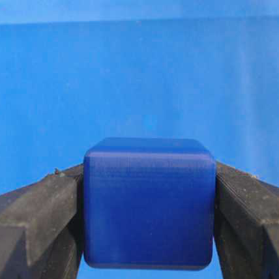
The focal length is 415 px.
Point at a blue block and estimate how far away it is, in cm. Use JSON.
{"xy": [149, 202], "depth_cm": 13.1}
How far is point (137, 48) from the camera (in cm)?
33.7
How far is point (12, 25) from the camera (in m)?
0.333
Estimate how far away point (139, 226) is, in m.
0.131
